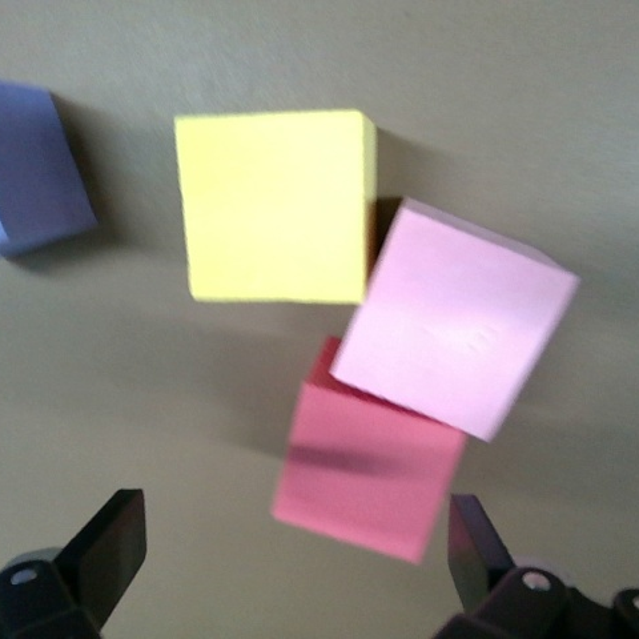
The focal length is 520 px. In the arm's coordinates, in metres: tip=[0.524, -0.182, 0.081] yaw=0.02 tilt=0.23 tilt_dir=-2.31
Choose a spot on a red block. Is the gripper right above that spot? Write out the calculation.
Red block: pixel (366, 467)
Spot straight below the gripper: (315, 471)
Gap right in the picture ~ 0.019 m
Gap up in the picture ~ 0.003 m
Picture right, in the arm's axes = (cos(yaw), sin(yaw)) = (cos(0.02), sin(0.02)) = (1.000, 0.020)
Picture up, in the arm's axes = (-sin(yaw), cos(yaw)) = (-0.020, 1.000)
Move = gap right * picture right + gap up * picture up = 0.019 * (1.000, 0.020) + 0.003 * (-0.020, 1.000) = (0.019, 0.003) m
Target = tip + move = (0.524, -0.182) + (0.019, 0.003) = (0.543, -0.179) m
Distance to move = sqrt(0.019**2 + 0.003**2) = 0.019 m
Lined up (within 0.02 m)? 0.019 < 0.02, so yes
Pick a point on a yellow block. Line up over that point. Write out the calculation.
Yellow block: pixel (278, 207)
Spot straight below the gripper: (315, 471)
Gap right in the picture ~ -0.008 m
Gap up in the picture ~ 0.097 m
Picture right, in the arm's axes = (cos(yaw), sin(yaw)) = (cos(0.02), sin(0.02)) = (1.000, 0.020)
Picture up, in the arm's axes = (-sin(yaw), cos(yaw)) = (-0.020, 1.000)
Move = gap right * picture right + gap up * picture up = -0.008 * (1.000, 0.020) + 0.097 * (-0.020, 1.000) = (-0.010, 0.097) m
Target = tip + move = (0.524, -0.182) + (-0.010, 0.097) = (0.514, -0.085) m
Distance to move = sqrt((-0.010)**2 + 0.097**2) = 0.098 m
Lined up before moving (within 0.02 m)? 0.098 >= 0.02, so no
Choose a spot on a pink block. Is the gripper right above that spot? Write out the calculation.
Pink block: pixel (455, 320)
Spot straight below the gripper: (315, 471)
Gap right in the picture ~ 0.049 m
Gap up in the picture ~ 0.060 m
Picture right, in the arm's axes = (cos(yaw), sin(yaw)) = (cos(0.02), sin(0.02)) = (1.000, 0.020)
Picture up, in the arm's axes = (-sin(yaw), cos(yaw)) = (-0.020, 1.000)
Move = gap right * picture right + gap up * picture up = 0.049 * (1.000, 0.020) + 0.060 * (-0.020, 1.000) = (0.048, 0.061) m
Target = tip + move = (0.524, -0.182) + (0.048, 0.061) = (0.572, -0.121) m
Distance to move = sqrt(0.048**2 + 0.061**2) = 0.078 m
Lined up (within 0.02 m)? 0.078 >= 0.02, so no
